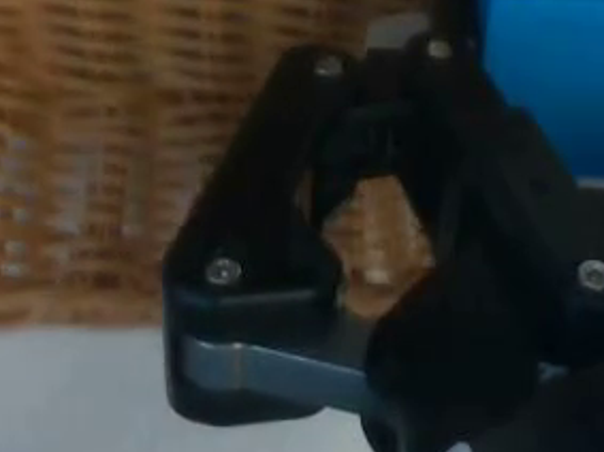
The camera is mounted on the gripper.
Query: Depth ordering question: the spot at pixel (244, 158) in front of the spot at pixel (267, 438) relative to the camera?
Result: Yes
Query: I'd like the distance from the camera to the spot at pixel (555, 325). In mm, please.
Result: Approx. 136 mm
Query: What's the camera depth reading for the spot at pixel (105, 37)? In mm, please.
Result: Approx. 302 mm
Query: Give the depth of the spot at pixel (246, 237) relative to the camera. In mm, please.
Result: Approx. 159 mm
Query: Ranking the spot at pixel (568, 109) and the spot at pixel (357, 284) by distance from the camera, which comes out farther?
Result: The spot at pixel (357, 284)
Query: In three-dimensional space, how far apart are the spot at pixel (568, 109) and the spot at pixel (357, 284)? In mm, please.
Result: Approx. 110 mm
